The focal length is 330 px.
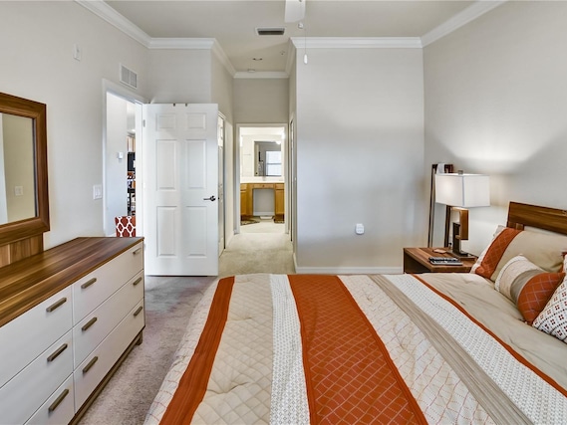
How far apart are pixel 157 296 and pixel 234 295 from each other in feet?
6.35

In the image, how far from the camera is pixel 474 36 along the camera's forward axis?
305 cm

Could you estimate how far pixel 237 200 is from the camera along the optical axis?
249 inches

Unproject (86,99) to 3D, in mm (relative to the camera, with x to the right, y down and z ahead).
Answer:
(-1582, -909, 2654)

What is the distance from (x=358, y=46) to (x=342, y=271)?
2.67m

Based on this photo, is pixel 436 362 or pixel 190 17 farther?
pixel 190 17

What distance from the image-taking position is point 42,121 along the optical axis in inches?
82.7

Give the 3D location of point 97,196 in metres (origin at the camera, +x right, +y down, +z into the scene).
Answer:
(-1.59, -0.14, 2.83)

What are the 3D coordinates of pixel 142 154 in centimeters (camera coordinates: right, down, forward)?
(-165, -68, 390)

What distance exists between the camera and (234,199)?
6242 mm

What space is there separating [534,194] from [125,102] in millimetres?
4590

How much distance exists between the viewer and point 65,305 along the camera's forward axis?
5.05 feet

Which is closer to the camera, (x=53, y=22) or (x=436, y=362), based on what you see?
(x=436, y=362)

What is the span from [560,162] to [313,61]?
2695 millimetres

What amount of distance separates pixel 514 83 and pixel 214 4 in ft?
8.59

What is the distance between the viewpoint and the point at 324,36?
3794mm

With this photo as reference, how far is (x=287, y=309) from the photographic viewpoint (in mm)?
1617

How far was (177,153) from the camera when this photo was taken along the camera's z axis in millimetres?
3932

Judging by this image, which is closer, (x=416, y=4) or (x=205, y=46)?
(x=416, y=4)

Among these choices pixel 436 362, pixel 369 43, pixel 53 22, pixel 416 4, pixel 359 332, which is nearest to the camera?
pixel 436 362

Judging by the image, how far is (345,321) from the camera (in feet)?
4.84

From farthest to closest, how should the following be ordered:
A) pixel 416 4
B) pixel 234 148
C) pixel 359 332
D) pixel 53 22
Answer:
pixel 234 148
pixel 416 4
pixel 53 22
pixel 359 332

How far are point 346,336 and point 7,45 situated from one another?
2374 mm
